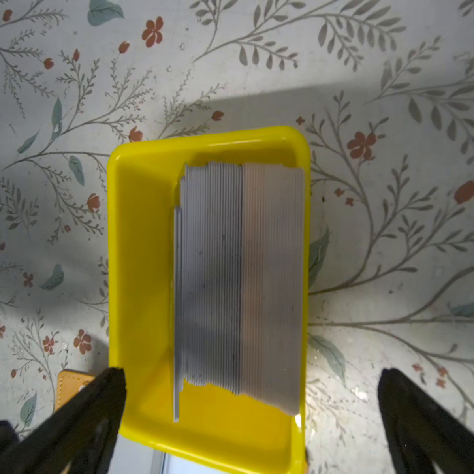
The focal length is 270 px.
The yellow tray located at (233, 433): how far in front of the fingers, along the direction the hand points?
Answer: 0.7 centimetres.
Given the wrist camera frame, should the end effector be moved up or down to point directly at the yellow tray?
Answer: Down.
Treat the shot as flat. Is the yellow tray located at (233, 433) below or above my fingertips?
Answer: Below.
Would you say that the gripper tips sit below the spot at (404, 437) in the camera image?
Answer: No.
